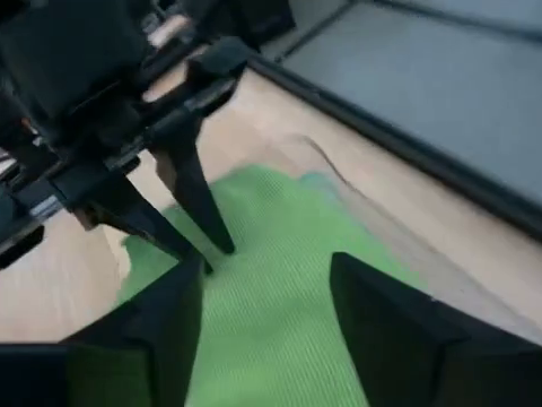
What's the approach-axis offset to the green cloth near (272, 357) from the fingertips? Something like 50 mm.
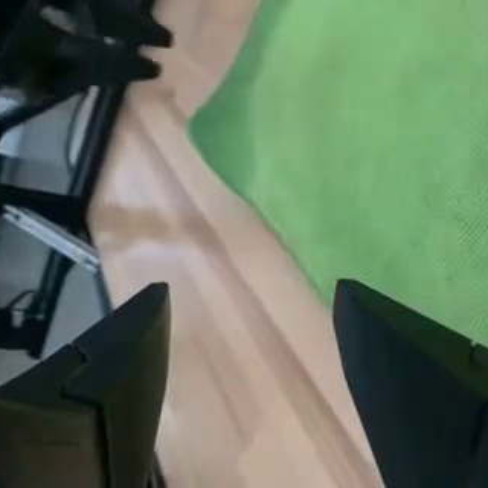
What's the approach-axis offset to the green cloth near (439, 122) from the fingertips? Something like 125 mm.
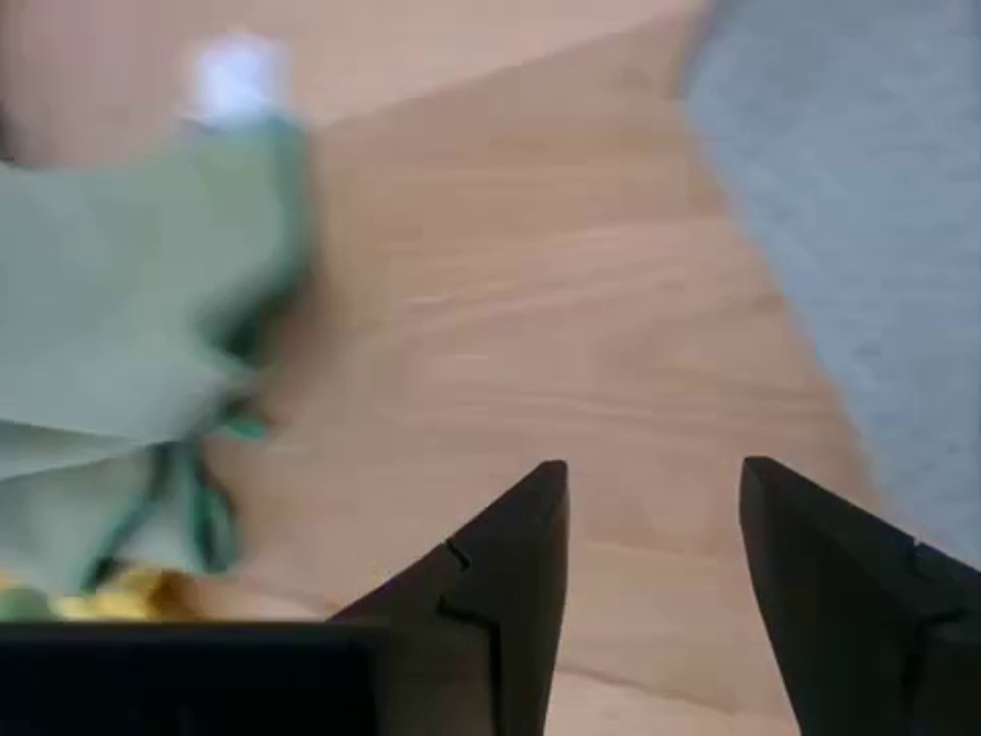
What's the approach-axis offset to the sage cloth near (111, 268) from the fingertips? Something like 161 mm.
